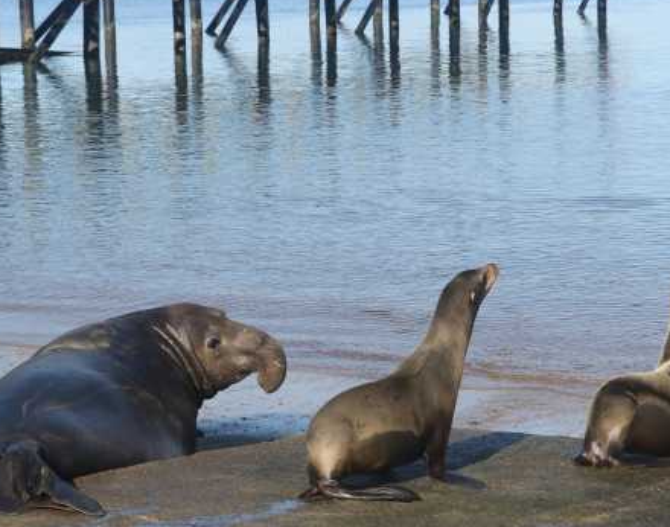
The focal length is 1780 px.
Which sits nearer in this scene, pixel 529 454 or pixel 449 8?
pixel 529 454

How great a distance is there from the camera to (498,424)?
9697mm

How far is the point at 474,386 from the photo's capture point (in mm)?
10899

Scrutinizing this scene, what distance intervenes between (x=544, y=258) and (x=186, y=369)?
819 cm

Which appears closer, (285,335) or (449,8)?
(285,335)

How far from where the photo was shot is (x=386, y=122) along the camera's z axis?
28.9m

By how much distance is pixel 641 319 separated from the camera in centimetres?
1323

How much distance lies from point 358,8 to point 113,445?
2740 inches

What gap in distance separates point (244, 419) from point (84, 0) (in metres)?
30.0

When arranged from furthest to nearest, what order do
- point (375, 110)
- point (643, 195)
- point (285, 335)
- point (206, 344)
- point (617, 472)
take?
point (375, 110), point (643, 195), point (285, 335), point (206, 344), point (617, 472)

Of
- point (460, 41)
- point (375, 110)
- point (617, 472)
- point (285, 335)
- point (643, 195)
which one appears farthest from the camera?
point (460, 41)

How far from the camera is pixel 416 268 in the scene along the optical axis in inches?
619

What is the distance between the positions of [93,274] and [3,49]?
25704 mm

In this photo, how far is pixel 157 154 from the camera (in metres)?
25.0

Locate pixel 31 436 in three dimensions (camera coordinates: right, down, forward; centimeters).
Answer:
(-122, 69, 717)

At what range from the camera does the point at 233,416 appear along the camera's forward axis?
32.0 ft

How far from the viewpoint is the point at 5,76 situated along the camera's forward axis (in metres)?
36.5

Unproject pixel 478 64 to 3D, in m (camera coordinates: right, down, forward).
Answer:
(3.26, -4.50, 40.11)

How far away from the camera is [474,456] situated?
758 centimetres

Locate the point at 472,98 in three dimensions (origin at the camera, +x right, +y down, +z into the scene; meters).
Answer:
(2.54, -3.05, 32.67)

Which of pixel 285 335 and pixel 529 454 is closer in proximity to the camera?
pixel 529 454

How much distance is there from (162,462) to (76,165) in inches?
665

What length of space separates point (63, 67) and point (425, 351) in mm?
33357
